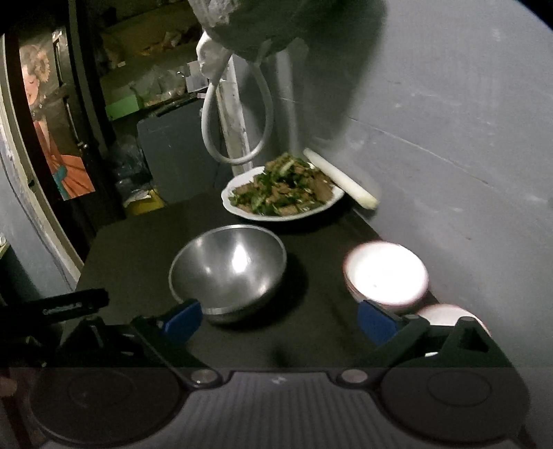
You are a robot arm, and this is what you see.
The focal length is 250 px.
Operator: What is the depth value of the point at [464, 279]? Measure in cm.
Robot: Around 20.1 centimetres.
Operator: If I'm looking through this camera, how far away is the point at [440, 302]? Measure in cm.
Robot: Roughly 24.2 centimetres from the viewpoint.
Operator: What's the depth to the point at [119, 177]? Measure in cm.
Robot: Looks like 141.6 centimetres.
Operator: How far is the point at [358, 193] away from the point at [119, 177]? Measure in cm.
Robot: Straight line: 161.6 centimetres.
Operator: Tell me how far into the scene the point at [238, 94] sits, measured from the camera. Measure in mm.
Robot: Roughly 623 millimetres.
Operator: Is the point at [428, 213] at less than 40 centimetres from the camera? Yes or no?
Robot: Yes.
